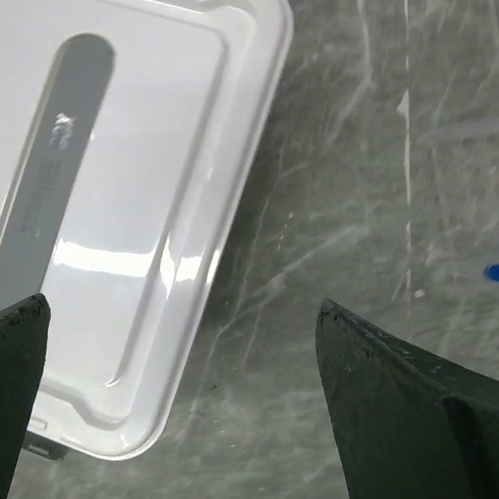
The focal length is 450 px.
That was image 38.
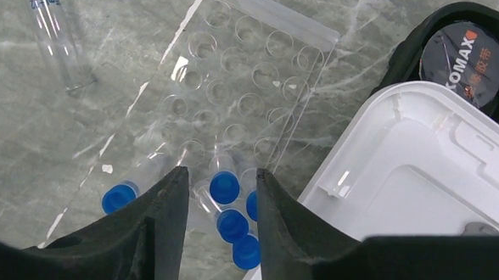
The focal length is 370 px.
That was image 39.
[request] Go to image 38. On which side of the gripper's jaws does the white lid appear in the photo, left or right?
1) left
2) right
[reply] 1)
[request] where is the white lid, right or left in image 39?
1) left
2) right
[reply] 2)
